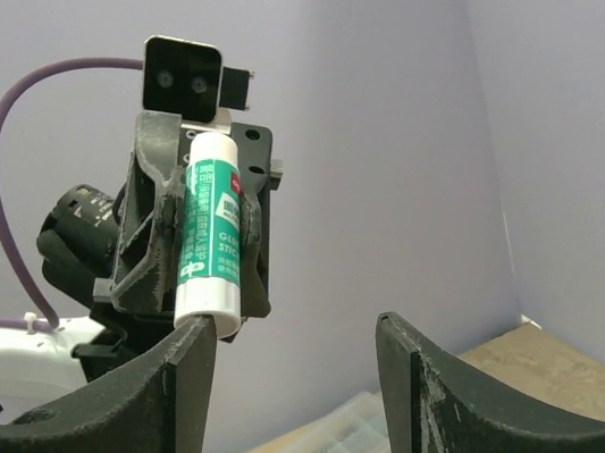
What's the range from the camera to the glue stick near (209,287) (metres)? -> ~0.146 m
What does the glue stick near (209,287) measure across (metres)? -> ~0.018 m
